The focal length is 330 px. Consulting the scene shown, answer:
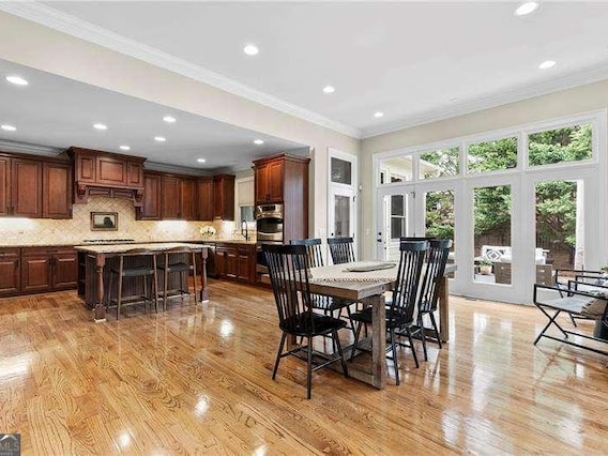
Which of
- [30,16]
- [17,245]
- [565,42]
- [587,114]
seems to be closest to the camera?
[30,16]

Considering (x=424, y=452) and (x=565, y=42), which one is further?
(x=565, y=42)

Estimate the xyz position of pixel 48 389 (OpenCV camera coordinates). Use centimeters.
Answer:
(-188, 119, 236)

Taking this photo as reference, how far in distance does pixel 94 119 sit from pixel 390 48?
3.96 metres

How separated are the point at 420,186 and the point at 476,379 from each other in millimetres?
3985

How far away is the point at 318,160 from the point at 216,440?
16.1ft

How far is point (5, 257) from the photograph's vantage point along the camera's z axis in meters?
5.26

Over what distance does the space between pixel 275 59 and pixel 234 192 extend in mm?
4690

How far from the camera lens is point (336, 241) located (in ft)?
13.1

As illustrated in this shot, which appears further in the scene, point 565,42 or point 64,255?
point 64,255

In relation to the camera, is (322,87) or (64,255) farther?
(64,255)

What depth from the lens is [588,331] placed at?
3.77 meters

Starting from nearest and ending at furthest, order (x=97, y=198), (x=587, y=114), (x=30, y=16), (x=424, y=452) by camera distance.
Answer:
(x=424, y=452)
(x=30, y=16)
(x=587, y=114)
(x=97, y=198)

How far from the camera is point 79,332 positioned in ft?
12.0

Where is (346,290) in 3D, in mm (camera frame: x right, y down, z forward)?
(299, 445, 2332)

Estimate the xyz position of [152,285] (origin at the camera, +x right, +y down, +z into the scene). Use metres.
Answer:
(-2.35, 0.89, 5.02)

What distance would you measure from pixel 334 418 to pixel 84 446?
142 cm

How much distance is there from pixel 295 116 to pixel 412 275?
12.7 feet

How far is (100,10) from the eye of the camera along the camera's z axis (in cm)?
294

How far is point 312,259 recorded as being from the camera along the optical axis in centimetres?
423

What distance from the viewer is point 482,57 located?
3.92m

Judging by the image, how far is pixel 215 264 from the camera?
7.57 meters

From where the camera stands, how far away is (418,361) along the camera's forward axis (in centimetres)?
289
